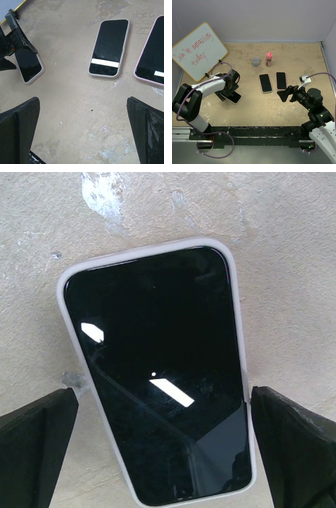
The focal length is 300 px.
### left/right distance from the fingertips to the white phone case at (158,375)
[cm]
0.2 centimetres left

